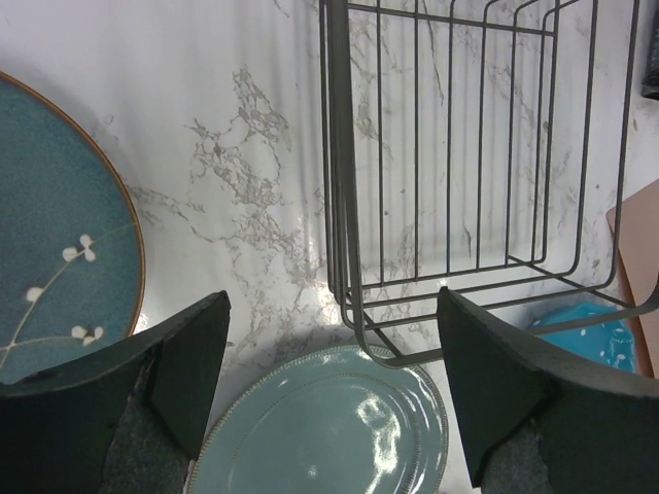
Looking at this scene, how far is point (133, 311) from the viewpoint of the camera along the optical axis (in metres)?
0.24

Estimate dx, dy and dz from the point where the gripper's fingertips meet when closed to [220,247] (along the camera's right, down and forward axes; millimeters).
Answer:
(-77, -19, 128)

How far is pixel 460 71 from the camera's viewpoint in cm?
32.9

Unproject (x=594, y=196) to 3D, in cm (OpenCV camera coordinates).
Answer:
(26.8, -5.4, 41.4)

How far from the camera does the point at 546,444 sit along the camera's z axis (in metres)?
0.07

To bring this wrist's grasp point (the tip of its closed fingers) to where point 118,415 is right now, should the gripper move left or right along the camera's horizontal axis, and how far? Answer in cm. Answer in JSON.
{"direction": "left", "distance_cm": 3.8}

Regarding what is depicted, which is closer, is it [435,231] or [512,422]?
[512,422]

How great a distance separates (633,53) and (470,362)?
441 mm

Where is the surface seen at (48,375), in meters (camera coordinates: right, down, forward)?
(-0.054, 0.024, 0.075)

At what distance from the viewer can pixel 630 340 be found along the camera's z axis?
43.6 cm

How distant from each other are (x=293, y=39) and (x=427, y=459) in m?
0.36

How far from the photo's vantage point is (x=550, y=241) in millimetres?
398

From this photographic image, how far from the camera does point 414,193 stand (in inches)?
12.98

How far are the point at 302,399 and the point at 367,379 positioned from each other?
0.185 ft

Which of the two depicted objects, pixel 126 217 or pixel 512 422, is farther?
pixel 126 217

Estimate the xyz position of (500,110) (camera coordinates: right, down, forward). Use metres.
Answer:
(0.145, -0.120, 0.350)

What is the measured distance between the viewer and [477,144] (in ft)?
1.14

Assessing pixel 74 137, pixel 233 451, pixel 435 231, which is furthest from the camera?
pixel 435 231

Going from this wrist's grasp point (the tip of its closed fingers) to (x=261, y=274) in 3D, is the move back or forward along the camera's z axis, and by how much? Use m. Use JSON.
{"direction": "forward", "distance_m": 0.141}

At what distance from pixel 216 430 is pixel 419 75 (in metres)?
0.30

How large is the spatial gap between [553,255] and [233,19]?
35.5cm

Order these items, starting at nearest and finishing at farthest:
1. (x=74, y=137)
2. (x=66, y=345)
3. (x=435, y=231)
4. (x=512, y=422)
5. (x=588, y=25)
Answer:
1. (x=512, y=422)
2. (x=74, y=137)
3. (x=66, y=345)
4. (x=435, y=231)
5. (x=588, y=25)

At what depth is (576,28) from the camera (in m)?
0.37

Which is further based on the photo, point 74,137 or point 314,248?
point 314,248

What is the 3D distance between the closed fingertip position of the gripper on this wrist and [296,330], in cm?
16.7

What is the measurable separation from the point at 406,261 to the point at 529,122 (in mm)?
175

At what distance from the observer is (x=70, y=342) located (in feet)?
0.77
